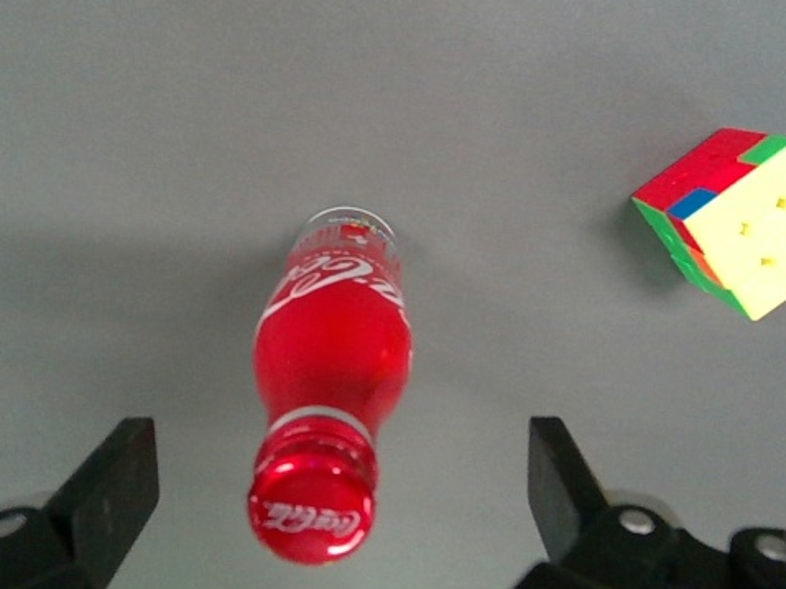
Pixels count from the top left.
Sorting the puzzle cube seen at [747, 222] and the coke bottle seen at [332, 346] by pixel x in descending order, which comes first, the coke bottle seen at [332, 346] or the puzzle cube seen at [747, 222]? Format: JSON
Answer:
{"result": "the puzzle cube"}
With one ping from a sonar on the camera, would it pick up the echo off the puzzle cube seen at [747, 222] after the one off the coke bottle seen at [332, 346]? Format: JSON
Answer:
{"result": "yes"}
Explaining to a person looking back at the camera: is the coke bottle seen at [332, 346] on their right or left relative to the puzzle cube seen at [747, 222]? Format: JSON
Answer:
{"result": "right"}
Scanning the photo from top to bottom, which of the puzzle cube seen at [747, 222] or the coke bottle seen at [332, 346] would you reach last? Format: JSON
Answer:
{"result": "the coke bottle"}
